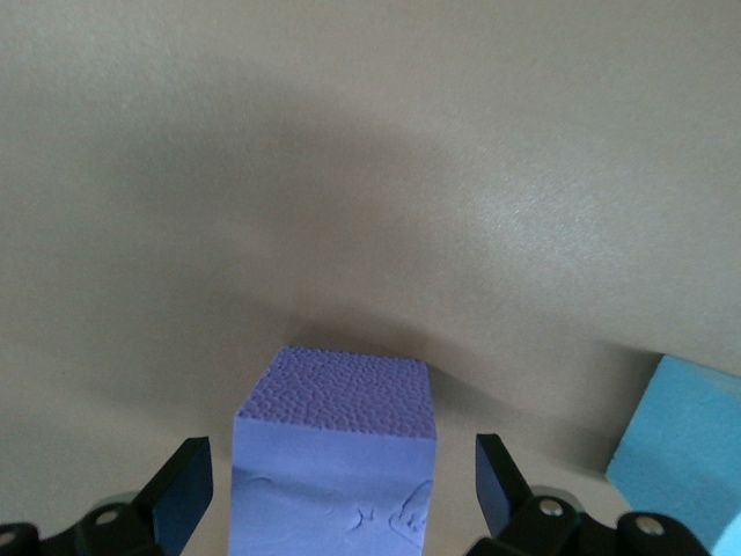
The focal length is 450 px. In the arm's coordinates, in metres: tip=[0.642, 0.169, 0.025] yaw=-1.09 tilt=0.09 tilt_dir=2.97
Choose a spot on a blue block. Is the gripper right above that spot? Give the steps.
Blue block: at (682, 452)
Spot straight below the gripper: (343, 442)
Offset right in the picture ≈ 0.122 m
Offset up in the picture ≈ -0.004 m
Picture right, in the arm's axes = (cos(yaw), sin(yaw)) = (cos(-1.09), sin(-1.09)) = (0.462, -0.887)
Picture up, in the arm's axes = (-sin(yaw), cos(yaw)) = (0.887, 0.462)
Move = offset right × picture right + offset up × picture up = 0.122 × (0.462, -0.887) + (-0.004) × (0.887, 0.462) = (0.053, -0.110) m
Goal = tip + move = (0.642, 0.169) + (0.053, -0.110) = (0.695, 0.059) m
Distance to move = √(0.053² + (-0.110)²) = 0.122 m
Lined up (within 0.02 m)? 0.122 ≥ 0.02, so no
